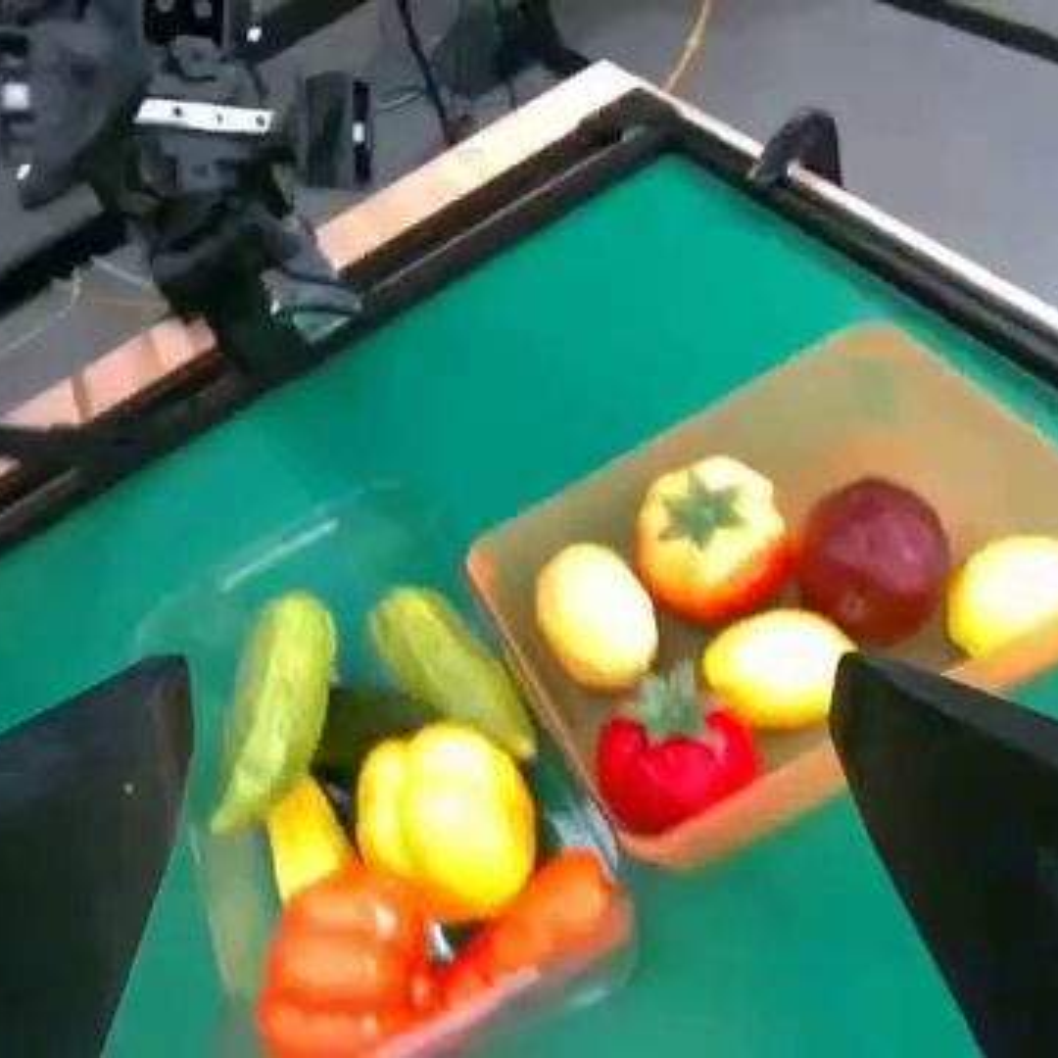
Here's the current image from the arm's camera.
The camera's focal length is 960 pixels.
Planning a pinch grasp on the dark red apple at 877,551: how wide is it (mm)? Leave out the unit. 68
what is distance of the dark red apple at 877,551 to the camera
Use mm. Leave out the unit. 418
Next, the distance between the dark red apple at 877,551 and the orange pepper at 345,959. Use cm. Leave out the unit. 28.0
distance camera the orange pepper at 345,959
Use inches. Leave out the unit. 13.8
